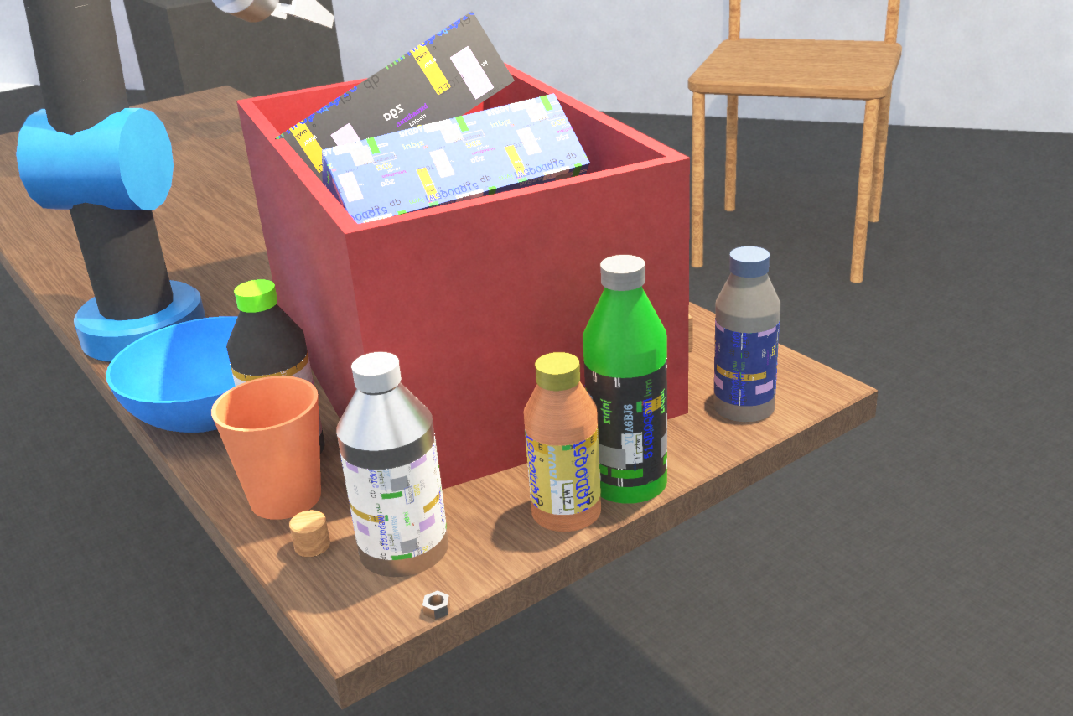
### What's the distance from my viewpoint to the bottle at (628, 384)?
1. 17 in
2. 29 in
2

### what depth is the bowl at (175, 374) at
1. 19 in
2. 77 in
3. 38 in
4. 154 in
3

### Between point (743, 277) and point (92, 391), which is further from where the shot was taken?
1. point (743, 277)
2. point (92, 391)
2

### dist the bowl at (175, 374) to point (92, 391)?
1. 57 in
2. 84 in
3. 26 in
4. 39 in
1

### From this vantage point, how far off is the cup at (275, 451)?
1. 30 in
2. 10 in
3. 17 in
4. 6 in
1

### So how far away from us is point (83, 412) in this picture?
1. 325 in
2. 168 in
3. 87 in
3

